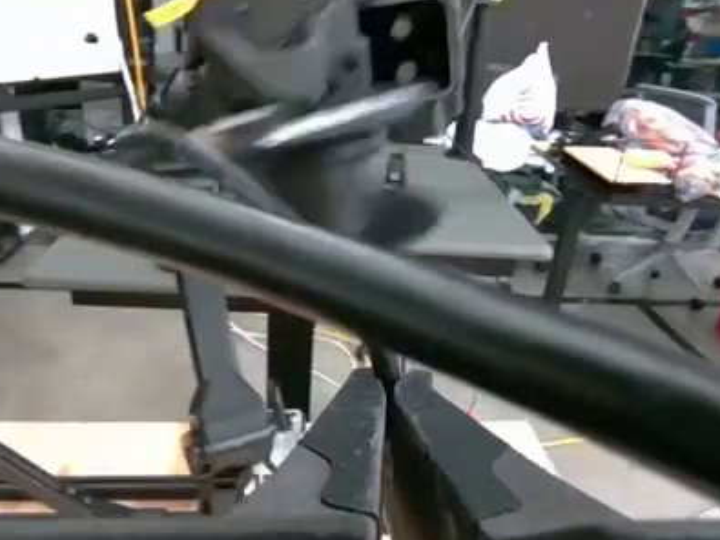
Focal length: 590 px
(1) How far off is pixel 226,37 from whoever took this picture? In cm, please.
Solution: 20.2 cm
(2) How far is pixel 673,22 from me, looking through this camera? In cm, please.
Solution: 345.6 cm
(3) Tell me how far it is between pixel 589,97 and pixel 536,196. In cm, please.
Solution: 78.7 cm
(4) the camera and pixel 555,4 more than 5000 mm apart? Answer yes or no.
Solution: no
